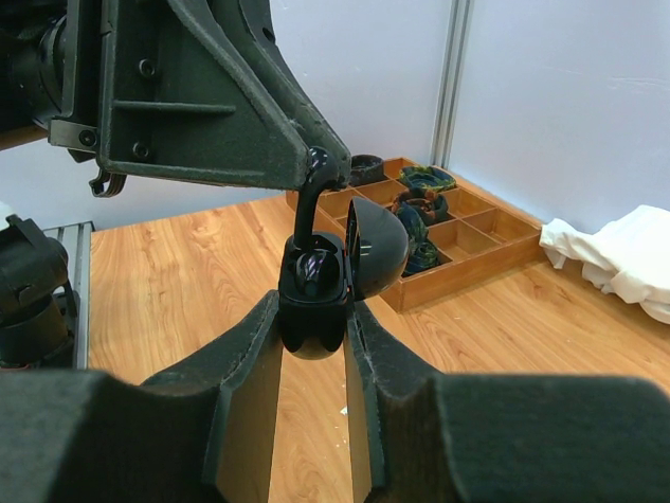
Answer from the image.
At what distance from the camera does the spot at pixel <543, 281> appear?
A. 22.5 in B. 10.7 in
A
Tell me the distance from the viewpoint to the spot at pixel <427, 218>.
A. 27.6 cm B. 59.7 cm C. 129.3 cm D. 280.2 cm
B
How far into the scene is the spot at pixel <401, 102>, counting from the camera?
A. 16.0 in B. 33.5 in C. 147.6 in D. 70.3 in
B
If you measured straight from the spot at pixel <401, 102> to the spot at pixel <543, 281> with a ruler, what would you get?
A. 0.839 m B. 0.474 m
B
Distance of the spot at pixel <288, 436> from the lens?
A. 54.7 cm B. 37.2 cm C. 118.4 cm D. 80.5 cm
B
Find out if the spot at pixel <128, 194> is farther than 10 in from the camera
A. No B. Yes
B
